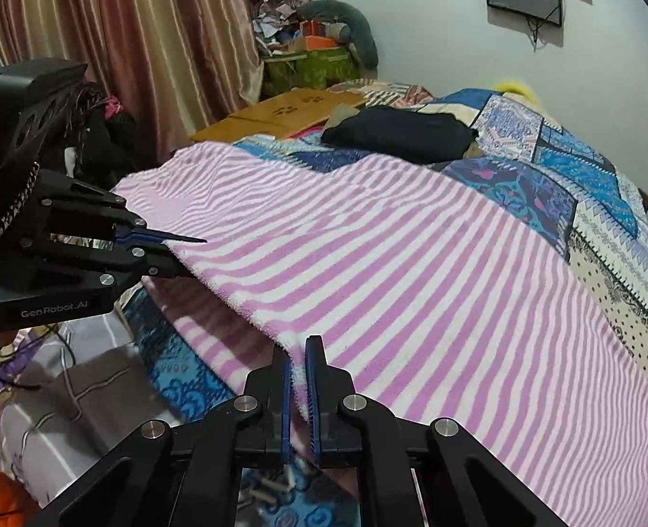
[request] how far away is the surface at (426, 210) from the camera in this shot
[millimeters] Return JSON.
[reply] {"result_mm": 247}
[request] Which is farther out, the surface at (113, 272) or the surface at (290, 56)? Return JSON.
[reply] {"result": "surface at (290, 56)"}
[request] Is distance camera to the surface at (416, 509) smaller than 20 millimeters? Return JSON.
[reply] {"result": false}
